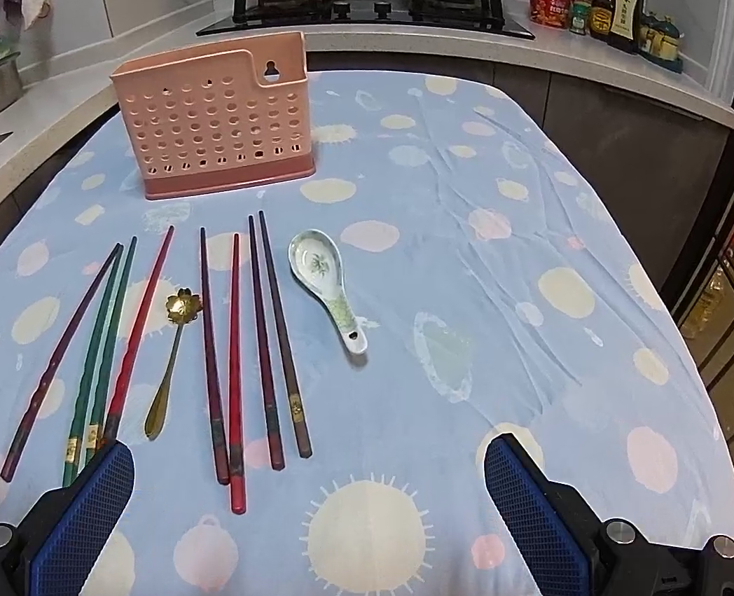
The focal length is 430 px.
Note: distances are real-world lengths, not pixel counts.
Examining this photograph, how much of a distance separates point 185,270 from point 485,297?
24.0 centimetres

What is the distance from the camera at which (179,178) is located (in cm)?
40.7

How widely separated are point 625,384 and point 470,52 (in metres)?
0.709

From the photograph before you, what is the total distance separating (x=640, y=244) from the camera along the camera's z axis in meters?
0.995

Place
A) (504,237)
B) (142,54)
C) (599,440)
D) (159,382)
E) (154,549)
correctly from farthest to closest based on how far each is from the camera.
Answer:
(142,54) → (504,237) → (159,382) → (599,440) → (154,549)

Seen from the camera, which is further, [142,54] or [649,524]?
[142,54]

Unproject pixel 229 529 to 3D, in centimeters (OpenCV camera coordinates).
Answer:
(-7.0, 12.2, 19.7)

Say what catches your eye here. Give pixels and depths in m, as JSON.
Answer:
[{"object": "ceramic spoon", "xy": [326, 286], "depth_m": 0.324}, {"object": "pink holder", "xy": [217, 133], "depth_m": 0.381}]

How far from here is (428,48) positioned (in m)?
0.738

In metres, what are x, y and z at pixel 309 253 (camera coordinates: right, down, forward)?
(-0.044, -0.035, 0.337)

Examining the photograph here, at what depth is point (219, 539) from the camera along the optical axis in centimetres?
19.2

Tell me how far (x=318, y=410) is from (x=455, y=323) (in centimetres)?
11.6

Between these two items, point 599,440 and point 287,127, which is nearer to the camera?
point 599,440

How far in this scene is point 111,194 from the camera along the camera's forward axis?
42.4cm

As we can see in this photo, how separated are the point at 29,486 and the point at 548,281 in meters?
0.413

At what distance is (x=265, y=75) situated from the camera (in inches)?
16.04

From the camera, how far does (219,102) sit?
0.359 metres

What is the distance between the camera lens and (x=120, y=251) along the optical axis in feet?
1.157
